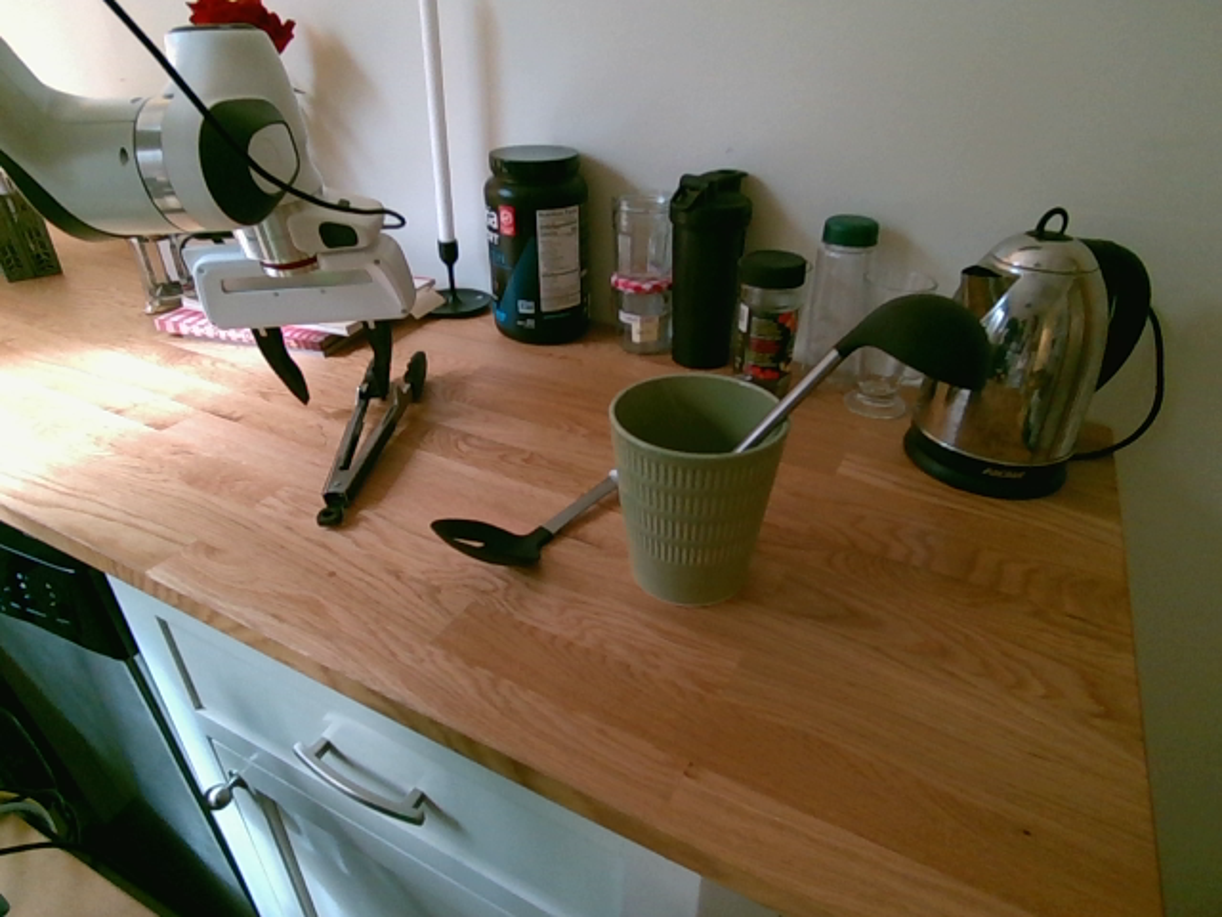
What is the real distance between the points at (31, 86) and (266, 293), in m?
0.231
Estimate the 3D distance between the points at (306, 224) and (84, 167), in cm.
16.0
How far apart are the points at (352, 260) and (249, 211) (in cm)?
12.6
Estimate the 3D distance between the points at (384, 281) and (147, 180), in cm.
20.7
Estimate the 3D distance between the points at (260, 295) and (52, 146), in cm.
20.5
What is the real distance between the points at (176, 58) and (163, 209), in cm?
11.6
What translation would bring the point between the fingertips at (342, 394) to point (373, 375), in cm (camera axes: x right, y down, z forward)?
4.2, -1.7, -2.9
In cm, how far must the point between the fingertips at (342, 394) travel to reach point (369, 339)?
8.8
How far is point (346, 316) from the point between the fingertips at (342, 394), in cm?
10.9
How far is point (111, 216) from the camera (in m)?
0.544
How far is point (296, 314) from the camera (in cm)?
71.6
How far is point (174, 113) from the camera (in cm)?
51.6
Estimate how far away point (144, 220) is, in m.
0.547
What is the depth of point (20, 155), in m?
0.506
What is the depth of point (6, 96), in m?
0.479
